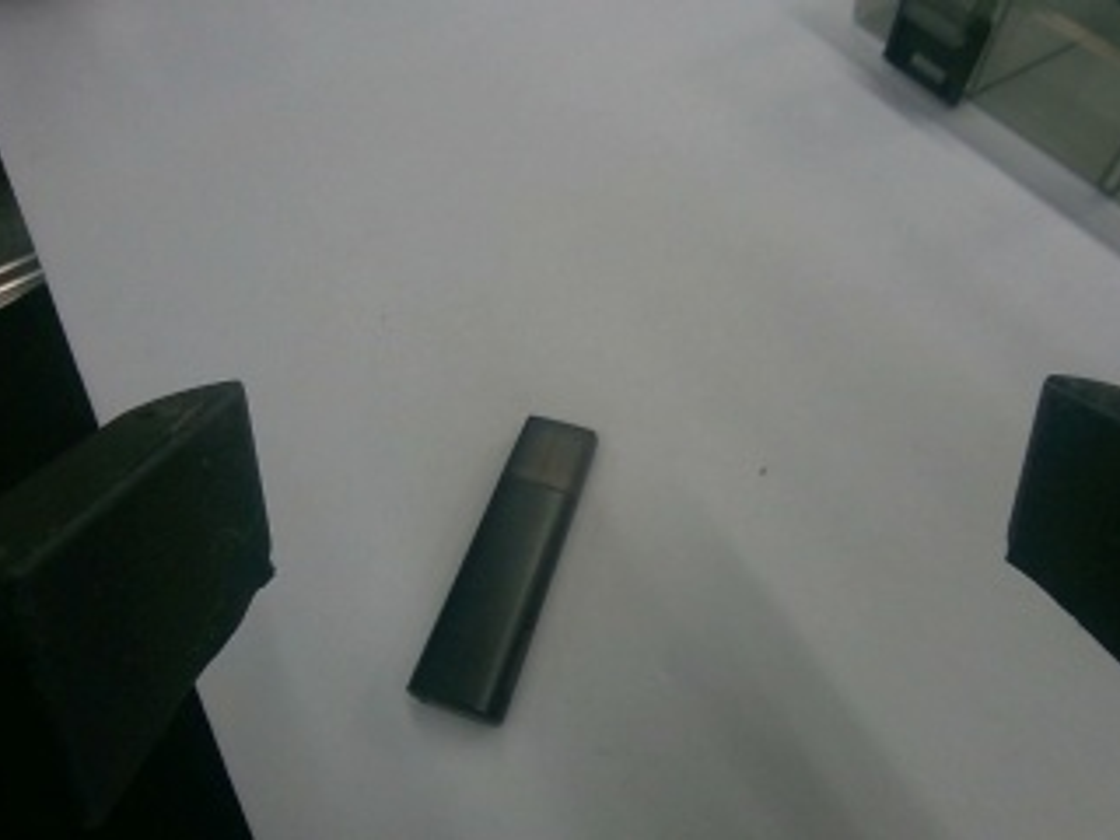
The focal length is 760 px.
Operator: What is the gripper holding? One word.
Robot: Nothing
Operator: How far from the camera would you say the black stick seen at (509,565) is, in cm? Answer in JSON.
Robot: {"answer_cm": 14.6}
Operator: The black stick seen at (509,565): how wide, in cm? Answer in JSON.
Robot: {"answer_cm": 1.7}
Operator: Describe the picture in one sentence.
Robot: A dark, slim, rectangular object that looks like a USB stick lies on a pale surface between two black gripper fingers, with part of a clear container at the top right.
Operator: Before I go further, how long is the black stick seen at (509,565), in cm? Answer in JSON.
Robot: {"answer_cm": 6.1}
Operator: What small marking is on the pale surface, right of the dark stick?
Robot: A tiny dark speck
